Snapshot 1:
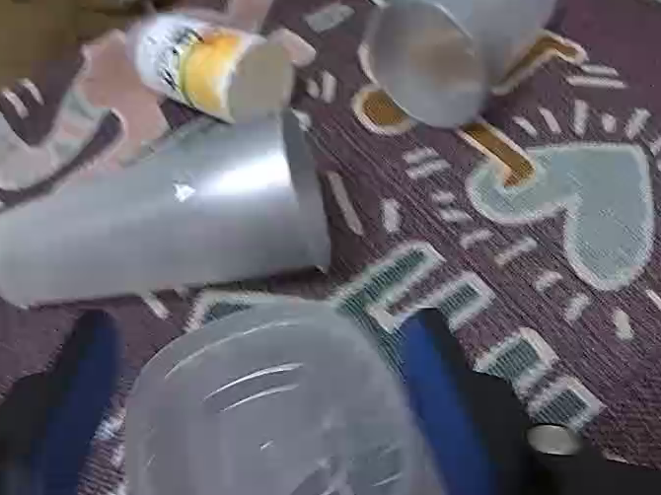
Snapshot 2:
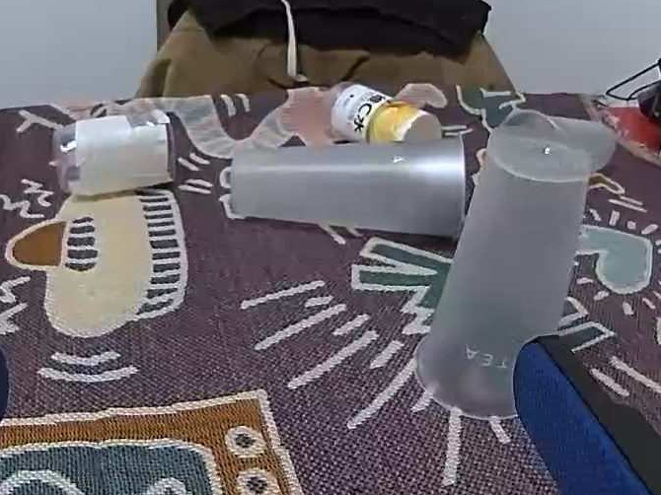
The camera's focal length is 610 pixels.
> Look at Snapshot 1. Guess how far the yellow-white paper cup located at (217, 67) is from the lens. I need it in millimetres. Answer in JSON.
{"result_mm": 390}
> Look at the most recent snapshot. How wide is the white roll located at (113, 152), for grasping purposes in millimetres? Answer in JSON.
{"result_mm": 95}
